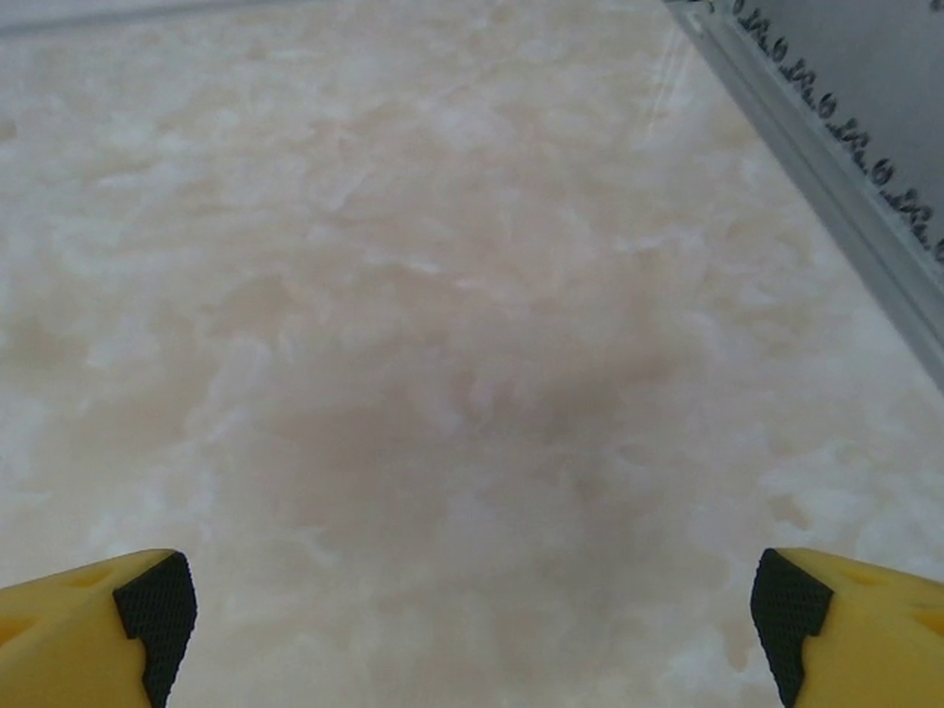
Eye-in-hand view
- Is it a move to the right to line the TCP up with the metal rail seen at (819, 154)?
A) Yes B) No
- A
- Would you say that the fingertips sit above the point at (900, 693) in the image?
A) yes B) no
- A
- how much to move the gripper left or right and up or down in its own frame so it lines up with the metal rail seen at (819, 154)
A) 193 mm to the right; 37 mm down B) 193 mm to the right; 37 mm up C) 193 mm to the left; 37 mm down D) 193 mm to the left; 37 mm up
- B
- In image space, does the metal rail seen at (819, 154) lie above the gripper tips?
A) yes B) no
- A
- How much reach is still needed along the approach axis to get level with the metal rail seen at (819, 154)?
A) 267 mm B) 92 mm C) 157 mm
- A
